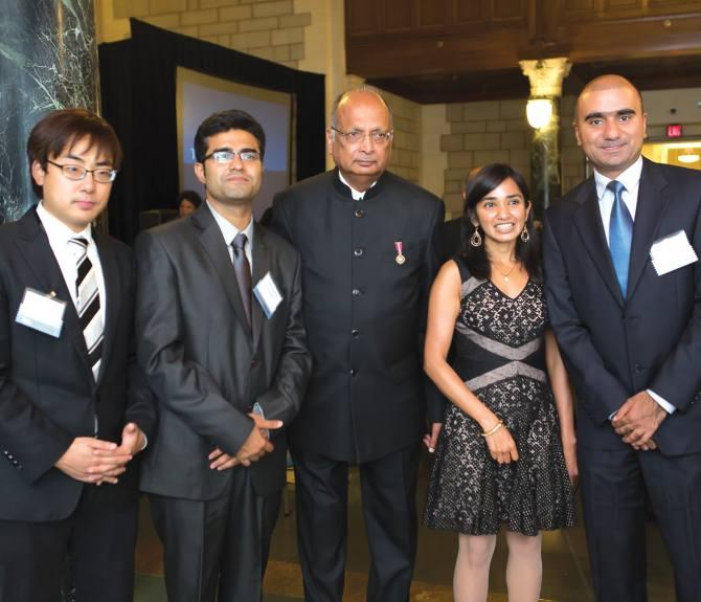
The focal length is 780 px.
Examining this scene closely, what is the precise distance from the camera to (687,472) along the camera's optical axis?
88.7 inches

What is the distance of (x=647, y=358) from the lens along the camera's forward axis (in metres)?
2.25

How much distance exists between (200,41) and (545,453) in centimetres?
563

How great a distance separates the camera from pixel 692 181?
2289 millimetres

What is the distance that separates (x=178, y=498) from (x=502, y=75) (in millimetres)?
8067

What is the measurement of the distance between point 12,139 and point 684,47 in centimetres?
664

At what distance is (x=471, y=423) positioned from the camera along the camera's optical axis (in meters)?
2.41

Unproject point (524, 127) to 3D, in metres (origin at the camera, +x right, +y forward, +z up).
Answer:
(2.31, 10.40, 2.31)

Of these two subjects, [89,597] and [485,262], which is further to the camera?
[485,262]

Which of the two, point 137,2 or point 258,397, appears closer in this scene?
point 258,397

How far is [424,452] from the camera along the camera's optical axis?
5.45 m

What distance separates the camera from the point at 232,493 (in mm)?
2230

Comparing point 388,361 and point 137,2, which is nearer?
point 388,361

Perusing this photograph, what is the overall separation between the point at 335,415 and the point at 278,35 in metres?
6.62

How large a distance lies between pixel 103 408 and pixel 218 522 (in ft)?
1.55

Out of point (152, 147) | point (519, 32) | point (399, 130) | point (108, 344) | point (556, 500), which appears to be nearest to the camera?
point (108, 344)

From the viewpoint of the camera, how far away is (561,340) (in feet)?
7.68

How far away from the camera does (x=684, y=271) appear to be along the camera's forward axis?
223 cm

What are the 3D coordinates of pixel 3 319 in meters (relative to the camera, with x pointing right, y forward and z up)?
(-0.81, 1.82, -0.04)

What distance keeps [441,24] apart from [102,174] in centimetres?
669

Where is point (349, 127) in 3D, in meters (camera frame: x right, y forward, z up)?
(0.00, 2.48, 0.55)

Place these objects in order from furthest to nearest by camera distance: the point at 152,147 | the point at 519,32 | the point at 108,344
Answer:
the point at 519,32 > the point at 152,147 > the point at 108,344

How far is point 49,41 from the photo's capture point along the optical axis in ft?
7.99
